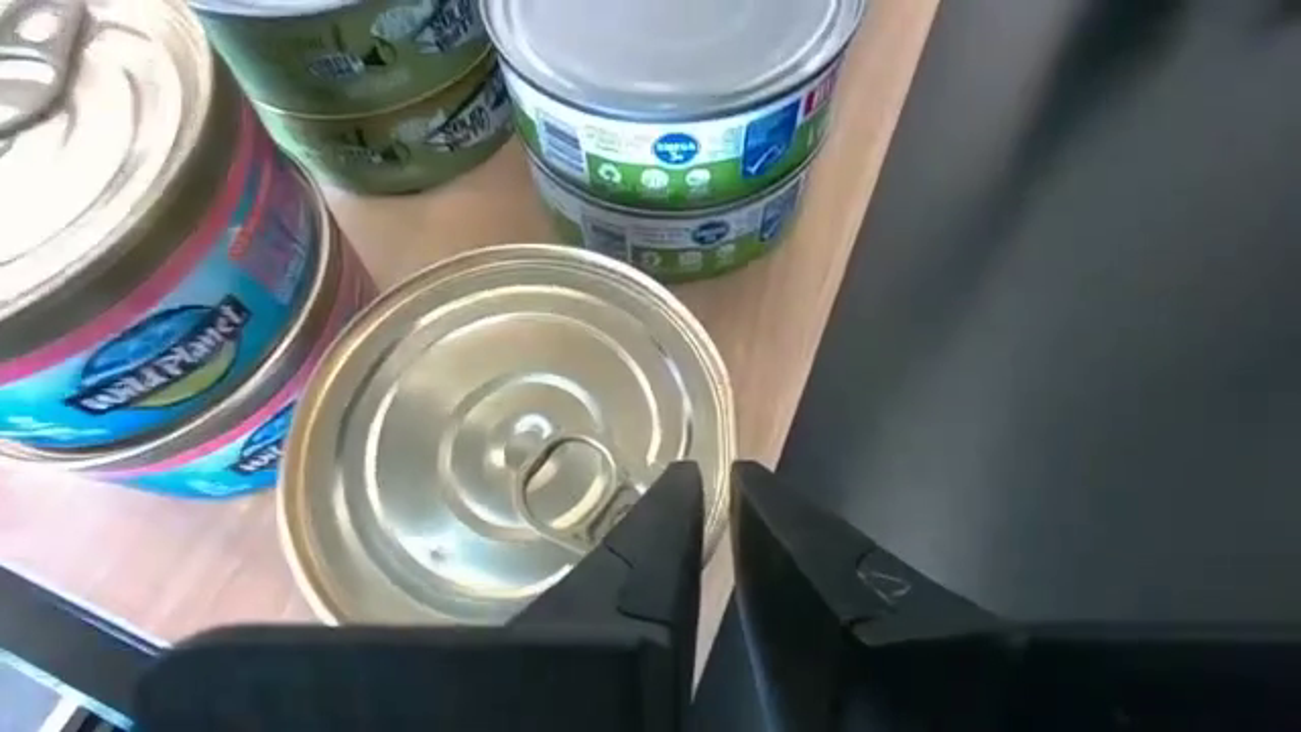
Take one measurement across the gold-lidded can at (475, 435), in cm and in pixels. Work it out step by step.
Physical size ≈ 8.3 cm
Edge pixels: (291, 435), (732, 435)
Size in the image = 732 - 291 = 441 px
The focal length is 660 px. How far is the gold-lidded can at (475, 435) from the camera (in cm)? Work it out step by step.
Distance = focal length · physical size / size in the image = 660 · 8.3 / 441 = 12.4 cm
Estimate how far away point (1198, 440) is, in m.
0.30
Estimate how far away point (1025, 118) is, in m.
0.37
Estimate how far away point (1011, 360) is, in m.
0.32
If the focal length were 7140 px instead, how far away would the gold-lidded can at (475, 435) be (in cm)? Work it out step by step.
Distance = focal length · physical size / size in the image = 7140 · 8.3 / 441 = 134.4 cm
